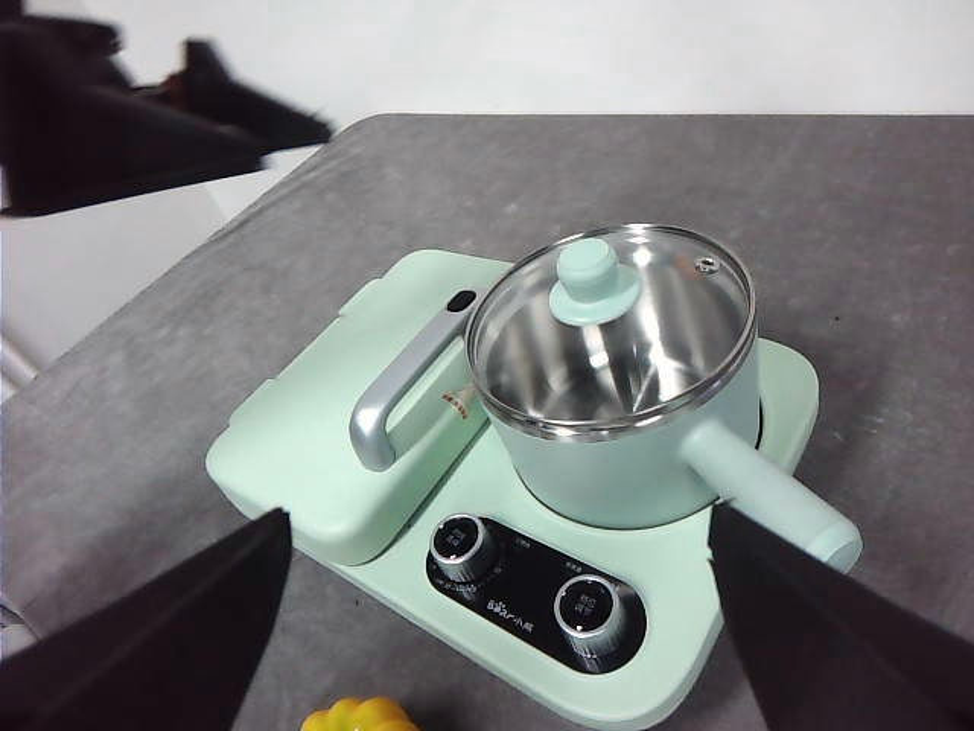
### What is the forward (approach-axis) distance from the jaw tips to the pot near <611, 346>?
8.9 inches or so.

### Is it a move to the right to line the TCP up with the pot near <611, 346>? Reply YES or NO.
YES.

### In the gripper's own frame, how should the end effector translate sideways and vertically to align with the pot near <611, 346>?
You'd move 2.2 inches to the right and 1.8 inches down.

